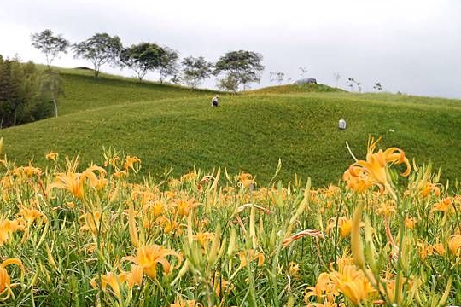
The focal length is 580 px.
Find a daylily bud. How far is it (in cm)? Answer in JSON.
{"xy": [357, 237], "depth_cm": 89.3}
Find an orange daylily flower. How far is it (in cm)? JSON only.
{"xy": [378, 165], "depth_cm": 91.2}
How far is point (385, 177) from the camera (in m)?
0.912
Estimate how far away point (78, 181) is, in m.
0.926
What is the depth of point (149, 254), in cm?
91.4
